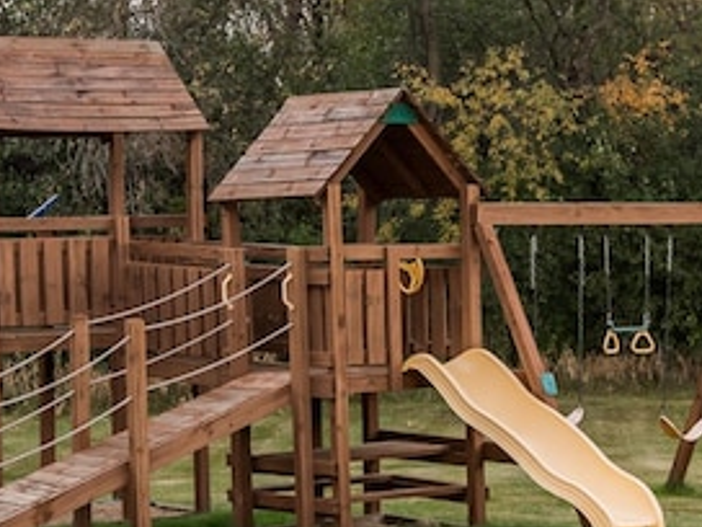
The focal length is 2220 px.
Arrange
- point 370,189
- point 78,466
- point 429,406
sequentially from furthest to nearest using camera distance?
point 429,406
point 370,189
point 78,466

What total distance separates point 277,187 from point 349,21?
49.7 ft

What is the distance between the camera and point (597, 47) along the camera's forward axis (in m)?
29.9

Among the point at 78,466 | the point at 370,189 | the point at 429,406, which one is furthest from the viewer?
the point at 429,406

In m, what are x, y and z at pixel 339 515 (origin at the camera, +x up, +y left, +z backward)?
(-1.81, 0.08, -15.98)

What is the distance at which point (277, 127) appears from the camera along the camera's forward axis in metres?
16.8

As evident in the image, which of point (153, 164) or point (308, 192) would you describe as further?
point (153, 164)

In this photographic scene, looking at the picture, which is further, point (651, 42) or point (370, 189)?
point (651, 42)

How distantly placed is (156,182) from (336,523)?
15.1 metres

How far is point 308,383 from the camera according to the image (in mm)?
15650

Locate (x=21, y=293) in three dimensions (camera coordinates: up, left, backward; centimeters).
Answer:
(-23, 251, -1689)

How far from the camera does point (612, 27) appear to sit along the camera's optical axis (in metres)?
29.9

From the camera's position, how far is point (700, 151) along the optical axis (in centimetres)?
3025

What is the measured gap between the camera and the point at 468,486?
16.5m

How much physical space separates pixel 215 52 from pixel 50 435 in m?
13.5

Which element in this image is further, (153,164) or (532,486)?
(153,164)

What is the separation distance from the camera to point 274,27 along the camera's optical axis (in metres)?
31.8

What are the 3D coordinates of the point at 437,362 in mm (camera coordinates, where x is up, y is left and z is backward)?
(-708, -615, -15879)

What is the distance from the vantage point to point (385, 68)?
30.0 meters

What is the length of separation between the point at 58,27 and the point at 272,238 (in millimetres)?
4139

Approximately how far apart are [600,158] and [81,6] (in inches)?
287

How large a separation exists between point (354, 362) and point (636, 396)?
12.5 m

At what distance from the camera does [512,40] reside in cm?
2990
